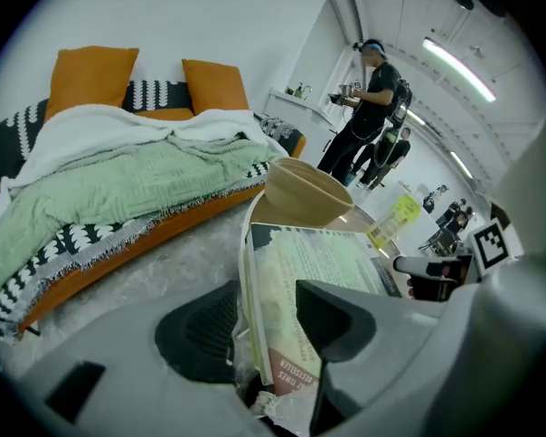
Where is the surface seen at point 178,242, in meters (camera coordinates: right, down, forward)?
(-0.460, 0.122, 0.581)

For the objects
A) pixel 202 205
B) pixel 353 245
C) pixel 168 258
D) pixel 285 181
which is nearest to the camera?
pixel 353 245

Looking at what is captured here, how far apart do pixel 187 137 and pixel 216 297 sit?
0.629 meters

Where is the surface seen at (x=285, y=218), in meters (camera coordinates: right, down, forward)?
(0.027, 0.000, 0.300)

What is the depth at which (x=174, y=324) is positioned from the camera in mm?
40

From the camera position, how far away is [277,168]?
0.848 ft

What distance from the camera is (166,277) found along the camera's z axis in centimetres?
46.5

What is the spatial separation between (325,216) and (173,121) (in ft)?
2.262

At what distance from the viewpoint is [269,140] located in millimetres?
721

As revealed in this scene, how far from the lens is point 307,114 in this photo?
99.4cm

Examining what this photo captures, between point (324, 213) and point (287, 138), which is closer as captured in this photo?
point (324, 213)

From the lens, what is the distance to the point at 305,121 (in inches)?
40.86

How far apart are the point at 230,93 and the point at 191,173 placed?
64.9 centimetres

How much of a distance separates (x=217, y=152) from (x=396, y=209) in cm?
58.0

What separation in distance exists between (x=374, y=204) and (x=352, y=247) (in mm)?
2889

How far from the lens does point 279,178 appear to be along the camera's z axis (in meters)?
0.266

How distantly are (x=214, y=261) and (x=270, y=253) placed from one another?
575 mm

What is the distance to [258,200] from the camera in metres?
0.296

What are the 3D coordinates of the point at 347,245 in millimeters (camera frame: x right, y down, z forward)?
(118, 43, 200)

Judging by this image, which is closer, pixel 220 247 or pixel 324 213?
pixel 324 213

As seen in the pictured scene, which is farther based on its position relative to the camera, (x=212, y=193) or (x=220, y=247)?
(x=220, y=247)

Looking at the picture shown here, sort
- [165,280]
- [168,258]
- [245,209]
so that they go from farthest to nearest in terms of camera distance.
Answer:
[245,209] > [168,258] > [165,280]

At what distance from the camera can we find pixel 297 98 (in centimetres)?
95.1
